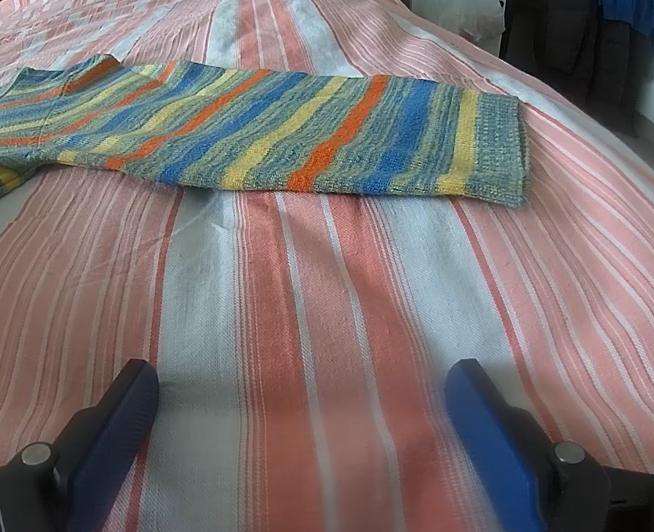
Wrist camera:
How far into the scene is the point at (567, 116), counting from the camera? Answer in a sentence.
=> The picture puts the point at (567, 116) at a depth of 19.2 centimeters.
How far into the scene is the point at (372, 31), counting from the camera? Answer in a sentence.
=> The picture puts the point at (372, 31) at a depth of 33.3 centimeters.
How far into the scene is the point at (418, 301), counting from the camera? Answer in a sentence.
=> The picture puts the point at (418, 301) at a depth of 12.0 centimeters.
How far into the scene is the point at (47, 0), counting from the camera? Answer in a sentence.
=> The picture puts the point at (47, 0) at a depth of 104.3 centimeters.
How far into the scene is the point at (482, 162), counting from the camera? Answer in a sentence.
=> The picture puts the point at (482, 162) at a depth of 16.6 centimeters.
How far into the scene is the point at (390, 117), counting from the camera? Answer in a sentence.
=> The picture puts the point at (390, 117) at a depth of 19.7 centimeters.
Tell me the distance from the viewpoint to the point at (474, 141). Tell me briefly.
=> The point at (474, 141) sits 17.8 centimeters from the camera.
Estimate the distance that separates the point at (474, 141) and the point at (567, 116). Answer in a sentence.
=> The real-world distance between the point at (474, 141) and the point at (567, 116) is approximately 6.8 centimeters.
